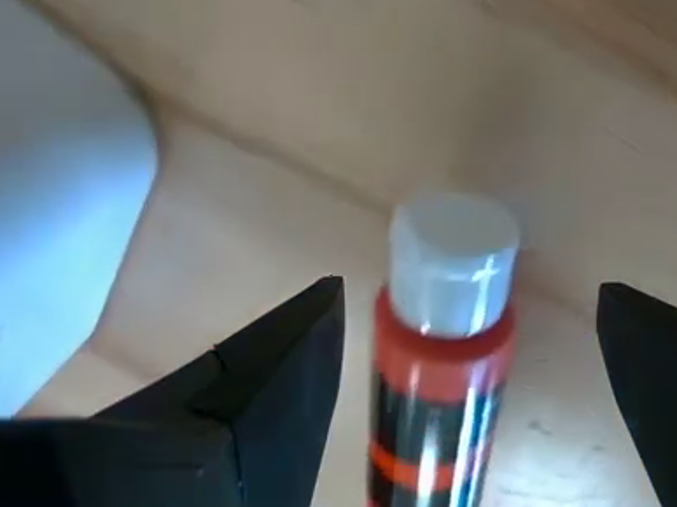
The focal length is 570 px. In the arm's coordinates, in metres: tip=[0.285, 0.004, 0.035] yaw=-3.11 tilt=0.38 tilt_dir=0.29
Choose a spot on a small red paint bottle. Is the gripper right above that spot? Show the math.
Small red paint bottle: pixel (443, 357)
Going straight down, the gripper lands at: (480, 291)
Error right in the image ≈ -0.007 m
Error up in the image ≈ -0.016 m
Image right, in the arm's axes = (cos(yaw), sin(yaw)) = (cos(-3.11), sin(-3.11)) = (-1.000, -0.032)
Image up, in the arm's axes = (-sin(yaw), cos(yaw)) = (0.032, -1.000)
Move = error right × image right + error up × image up = -0.007 × (-1.000, -0.032) + (-0.016) × (0.032, -1.000) = (0.006, 0.016) m
Target = tip + move = (0.285, 0.004) + (0.006, 0.016) = (0.291, 0.020) m
Length of the move = √(0.006² + 0.016²) = 0.017 m
Lined up (within 0.02 m)? 0.017 < 0.02, so yes
